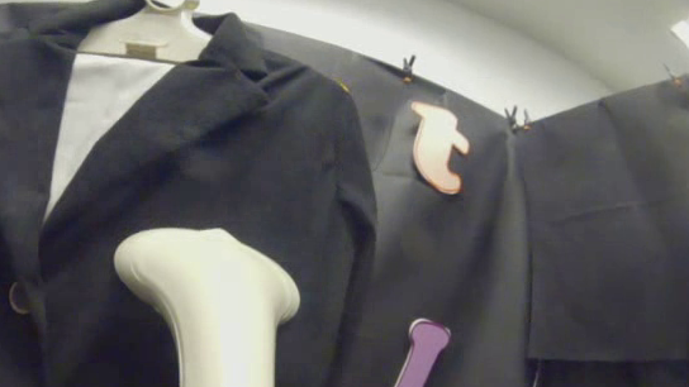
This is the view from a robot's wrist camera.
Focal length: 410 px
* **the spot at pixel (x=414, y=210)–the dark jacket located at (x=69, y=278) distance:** 82 centimetres
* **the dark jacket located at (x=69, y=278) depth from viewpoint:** 19 centimetres
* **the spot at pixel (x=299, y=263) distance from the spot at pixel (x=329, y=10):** 130 centimetres
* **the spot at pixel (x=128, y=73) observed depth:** 29 centimetres
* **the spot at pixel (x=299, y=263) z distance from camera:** 26 centimetres
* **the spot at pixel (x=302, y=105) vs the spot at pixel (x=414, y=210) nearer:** The spot at pixel (x=302, y=105)
